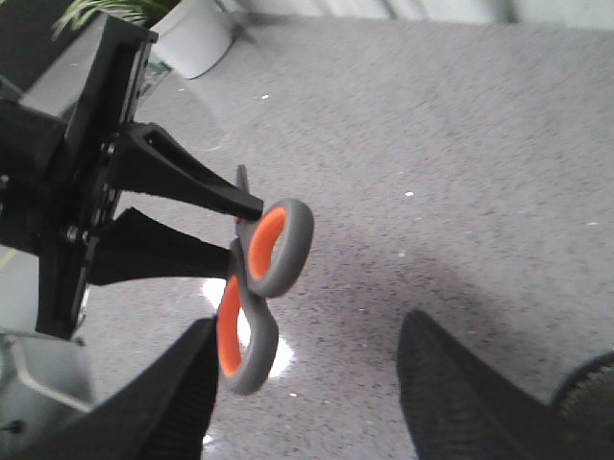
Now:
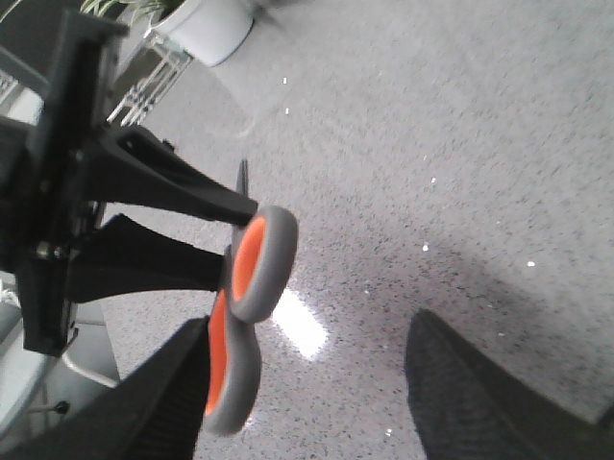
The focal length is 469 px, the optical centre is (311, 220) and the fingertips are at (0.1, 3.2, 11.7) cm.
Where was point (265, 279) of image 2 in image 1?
[289, 259]
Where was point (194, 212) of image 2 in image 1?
[209, 205]
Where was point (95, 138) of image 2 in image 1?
[125, 133]
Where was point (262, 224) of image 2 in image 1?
[281, 213]
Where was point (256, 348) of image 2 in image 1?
[272, 321]
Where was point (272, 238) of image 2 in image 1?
[294, 225]
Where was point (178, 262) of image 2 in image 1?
[188, 253]
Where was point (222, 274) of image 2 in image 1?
[230, 263]
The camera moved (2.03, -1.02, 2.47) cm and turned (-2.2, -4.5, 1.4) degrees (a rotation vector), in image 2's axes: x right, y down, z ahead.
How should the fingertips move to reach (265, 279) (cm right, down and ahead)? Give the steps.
In image 1: (289, 259)
Lens distortion: small
Without the rotation = (289, 259) rotated by (2.2, 4.5, -1.4) degrees = (327, 241)
Disparity in x = 327 − 265 = 62 px
Pixels from centre = 327 − 311 = 16 px
Depth = (focal length × move right − pixels from centre × move ahead) / disparity = (469 × 2.03 − 16 × 2.47) / 62 = (952.07 − 39.52) / 62 = 912.55 / 62 = 14.7 cm
Right of the camera = (x − centre x) × depth / focal length = (265 − 311) × 14.7 / 469 = -1.4 cm
Down from the camera = (y − centre y) × depth / focal length = (279 − 220) × 14.7 / 469 = 1.8 cm
Offset = (right, down, depth) − fingertips = (-1.4, 1.8, 14.7) − (0.1, 3.2, 11.7) = (-1.5, -1.4, 3.0) cm
Between the fingers? no
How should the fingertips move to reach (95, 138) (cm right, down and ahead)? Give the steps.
In image 1: (125, 133)
Lens distortion: small
Without the rotation = (125, 133) rotated by (2.2, 4.5, -1.4) degrees = (163, 121)
Disparity in x = 163 − 95 = 68 px
Pixels from centre = 163 − 311 = -148 px
Depth = (focal length × move right − pixels from centre × move ahead) / disparity = (469 × 2.03 − (-148) × 2.47) / 68 = (952.07 − (-365.56)) / 68 = 1317.63 / 68 = 19.4 cm
Right of the camera ≈ -8.8 cm
Down from the camera ≈ -3.3 cm
Offset = (right, down, depth) − fingertips = (-8.8, -3.3, 19.4) − (0.1, 3.2, 11.7) = (-8.9, -6.5, 7.7) cm
Between the fingers? no
